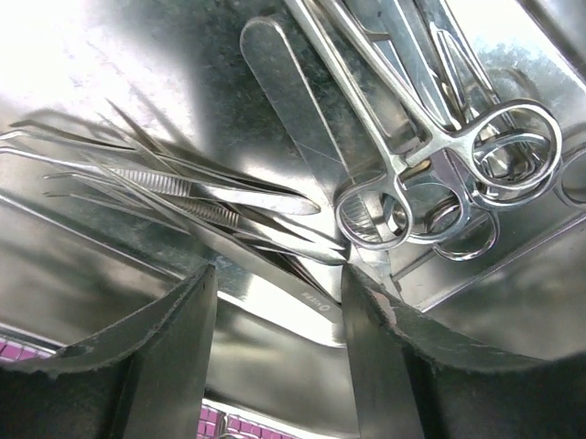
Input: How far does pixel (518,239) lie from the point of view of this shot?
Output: 15.0 centimetres
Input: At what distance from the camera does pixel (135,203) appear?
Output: 13.6 centimetres
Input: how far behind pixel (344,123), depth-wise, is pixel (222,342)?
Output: 5.6 centimetres
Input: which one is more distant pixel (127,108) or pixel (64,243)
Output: pixel (64,243)
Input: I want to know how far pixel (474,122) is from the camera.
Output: 11.0 centimetres
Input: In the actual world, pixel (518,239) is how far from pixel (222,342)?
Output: 12.6 centimetres
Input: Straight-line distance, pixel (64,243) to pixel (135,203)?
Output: 3.6 centimetres
